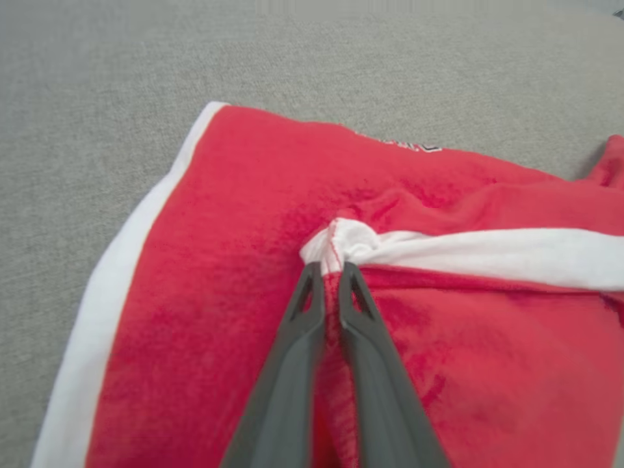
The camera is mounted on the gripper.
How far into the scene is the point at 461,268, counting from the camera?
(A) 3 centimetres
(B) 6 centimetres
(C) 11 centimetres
(C)
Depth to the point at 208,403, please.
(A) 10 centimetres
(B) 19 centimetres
(A)
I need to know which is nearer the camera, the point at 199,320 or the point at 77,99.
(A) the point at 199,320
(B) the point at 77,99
(A)
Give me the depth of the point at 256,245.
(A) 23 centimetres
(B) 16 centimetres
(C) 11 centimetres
(C)
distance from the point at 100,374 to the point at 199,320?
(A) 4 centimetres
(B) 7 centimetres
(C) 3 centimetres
(C)
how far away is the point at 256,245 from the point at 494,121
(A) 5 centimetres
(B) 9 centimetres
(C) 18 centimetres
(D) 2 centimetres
(C)
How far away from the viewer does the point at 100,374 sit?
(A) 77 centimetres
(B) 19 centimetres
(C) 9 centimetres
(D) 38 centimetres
(C)
